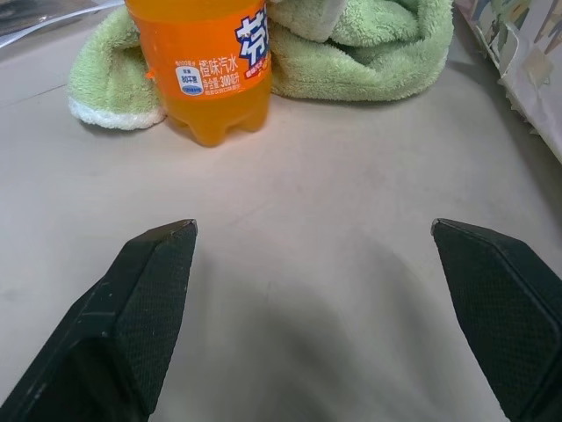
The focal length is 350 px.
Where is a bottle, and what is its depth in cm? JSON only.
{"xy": [201, 61], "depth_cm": 14.0}
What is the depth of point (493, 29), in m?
0.202
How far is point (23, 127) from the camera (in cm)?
18.5
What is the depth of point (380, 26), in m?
0.168
